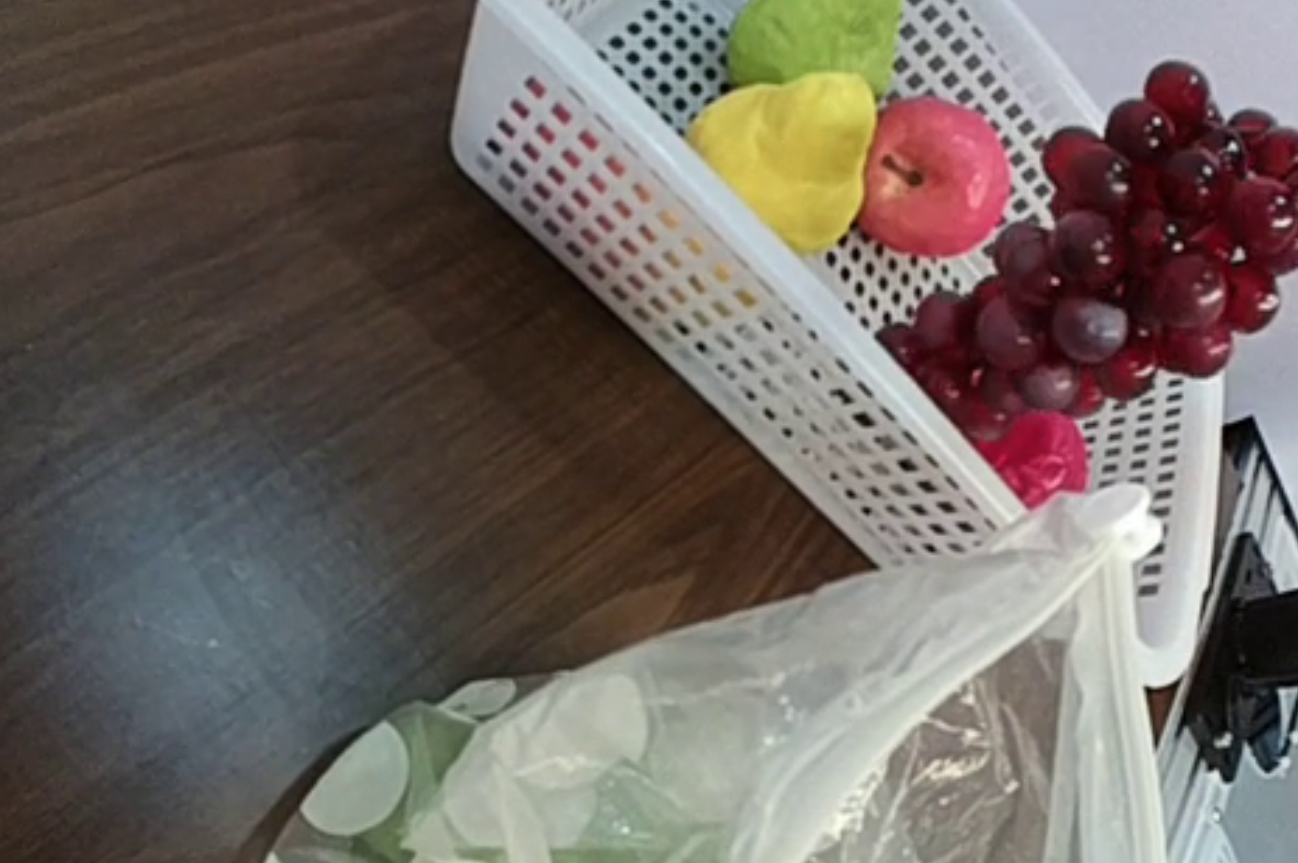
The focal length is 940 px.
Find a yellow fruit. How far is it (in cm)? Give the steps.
Location: (786, 141)
Edge pixels: (751, 88), (862, 199)
Size in the image = sqrt((862 - 751)**2 + (199 - 88)**2) = 157 px
True size ~ 5.8 cm
Depth = focal length * true size / size in the image = 940 * 5.8 / 157 = 34.7 cm
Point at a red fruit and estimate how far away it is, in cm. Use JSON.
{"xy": [1251, 301], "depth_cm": 21.2}
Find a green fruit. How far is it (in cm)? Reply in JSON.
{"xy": [828, 21], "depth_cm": 35.4}
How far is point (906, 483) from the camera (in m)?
0.295
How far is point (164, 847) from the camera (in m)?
0.199
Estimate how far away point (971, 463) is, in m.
0.258
